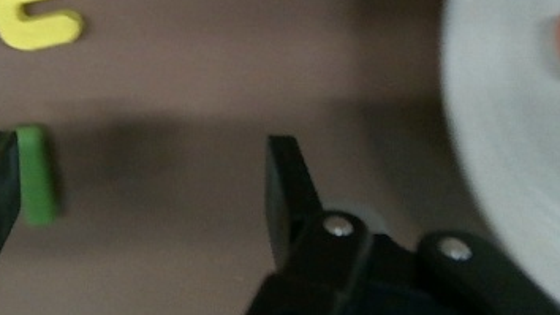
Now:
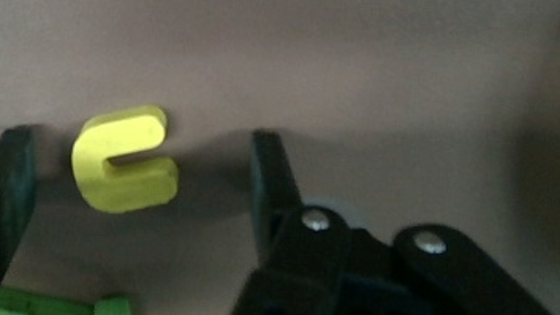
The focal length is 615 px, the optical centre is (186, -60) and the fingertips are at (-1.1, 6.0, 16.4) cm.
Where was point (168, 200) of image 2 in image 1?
[72, 39]
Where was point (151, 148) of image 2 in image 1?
out of view
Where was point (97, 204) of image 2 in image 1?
[11, 42]
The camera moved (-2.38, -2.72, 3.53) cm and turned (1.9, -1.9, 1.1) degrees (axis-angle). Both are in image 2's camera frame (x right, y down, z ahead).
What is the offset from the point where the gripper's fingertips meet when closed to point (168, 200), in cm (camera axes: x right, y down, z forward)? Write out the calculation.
Match in image 1: (72, 39)
Lens distortion: small
Corrected for the turn = (72, 39) rotated by (-1.9, 1.9, -1.1) degrees = (94, 61)
Shift in y = 61 - 200 = -139 px
Pixels from centre = 61 - (-60) = 121 px
Depth = (focal length * move down - pixels from centre * move ahead) / shift = (615 * (-2.72) - 121 * 3.53) / (-139) = (-1672.8 - 427.13) / (-139) = -2099.93 / (-139) = 15.1 cm
Right of the camera = (x - centre x) * depth / focal length = (168 - 186) * 15.1 / 615 = -0.4 cm
Down from the camera = (y - centre y) * depth / focal length = (200 - (-60)) * 15.1 / 615 = 6.4 cm
Offset = (right, down, depth) - fingertips = (-0.4, 6.4, 15.1) - (-1.1, 6.0, 16.4) = (0.7, 0.4, -1.3) cm
Between the fingers? yes
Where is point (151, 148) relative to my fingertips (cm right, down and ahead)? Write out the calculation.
Match in image 1: out of view, so can't triangulate
Depth ≈ 15.6 cm
Right of the camera = (x - centre x) * depth / focal length = (151 - 186) * 15.6 / 615 = -0.9 cm
Down from the camera = (y - centre y) * depth / focal length = (148 - (-60)) * 15.6 / 615 = 5.3 cm
Offset = (right, down, depth) - fingertips = (-0.9, 5.3, 15.6) - (-1.1, 6.0, 16.4) = (0.2, -0.7, -0.8) cm
Between the fingers? yes
